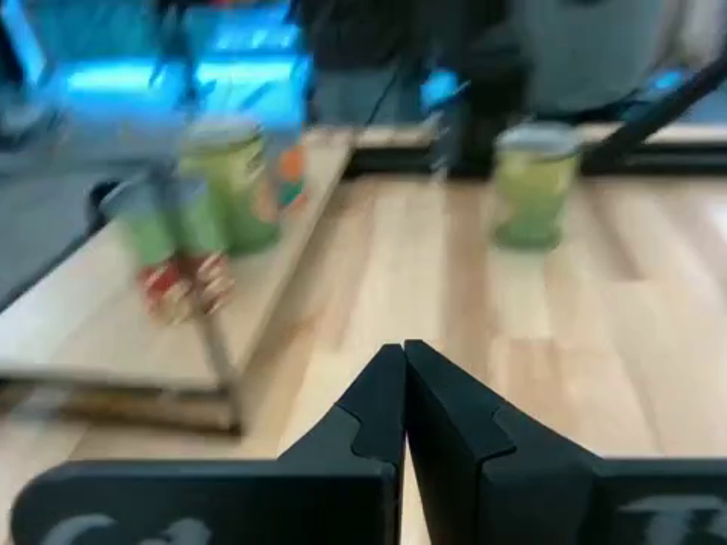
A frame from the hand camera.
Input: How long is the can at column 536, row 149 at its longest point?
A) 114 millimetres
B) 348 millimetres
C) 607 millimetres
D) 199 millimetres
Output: A)
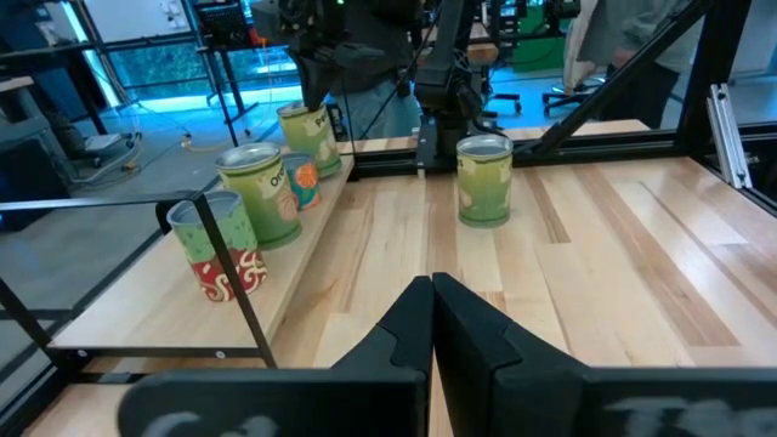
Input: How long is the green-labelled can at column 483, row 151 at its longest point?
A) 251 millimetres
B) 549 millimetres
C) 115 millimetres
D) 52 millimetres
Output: C)
